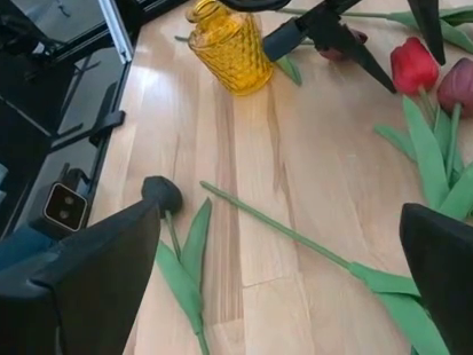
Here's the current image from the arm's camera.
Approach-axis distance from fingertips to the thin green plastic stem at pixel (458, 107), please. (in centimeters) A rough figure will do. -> 15 centimeters
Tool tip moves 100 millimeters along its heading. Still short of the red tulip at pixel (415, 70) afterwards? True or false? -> true
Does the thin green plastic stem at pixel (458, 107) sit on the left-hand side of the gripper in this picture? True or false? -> false
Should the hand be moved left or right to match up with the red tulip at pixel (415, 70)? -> right
